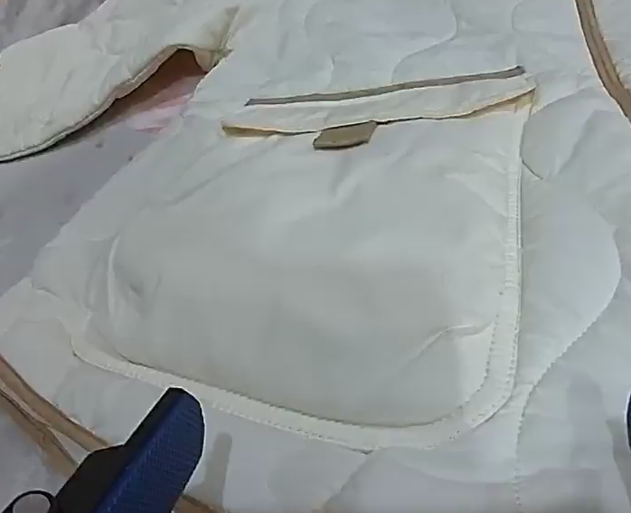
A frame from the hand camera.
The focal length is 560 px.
depth separation the spot at (613, 506) to the spot at (262, 125)	172 mm
more distant of the spot at (251, 42) / the spot at (597, 468)	The spot at (251, 42)
sensor-to-spot at (523, 489) distance	122 mm
camera depth of the spot at (394, 327)	167 mm
measured distance the spot at (372, 302) to the spot at (523, 489)	76 mm
true distance the spot at (251, 42) to the spot at (613, 506)	353 mm
